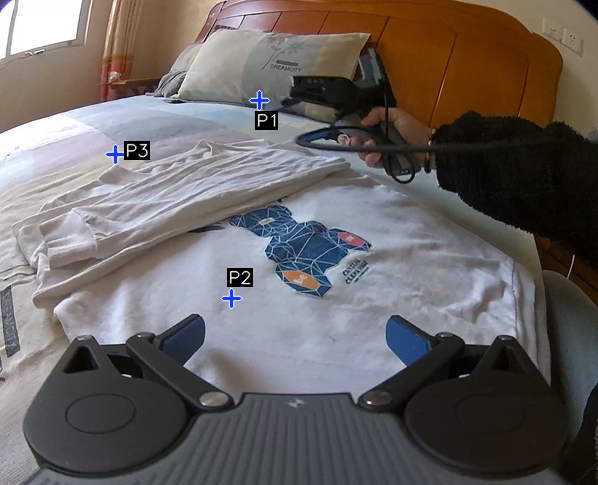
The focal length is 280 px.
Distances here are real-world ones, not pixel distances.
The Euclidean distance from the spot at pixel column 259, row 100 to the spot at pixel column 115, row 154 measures sixty-one centimetres.
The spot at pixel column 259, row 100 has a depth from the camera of eighty-four centimetres.
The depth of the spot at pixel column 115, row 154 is thirty-seven centimetres.
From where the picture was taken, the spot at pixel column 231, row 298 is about nineteen centimetres away.
